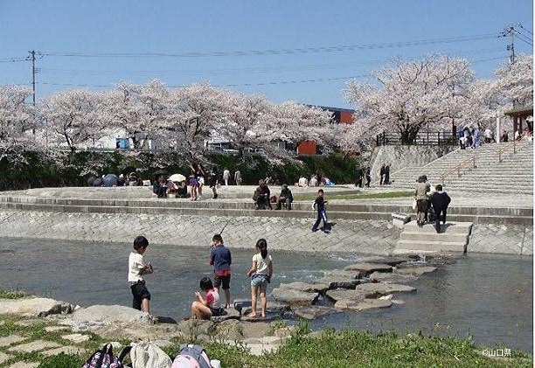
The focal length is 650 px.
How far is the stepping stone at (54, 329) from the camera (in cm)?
870.3
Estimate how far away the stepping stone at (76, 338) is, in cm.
820.3
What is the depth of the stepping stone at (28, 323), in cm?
923.4
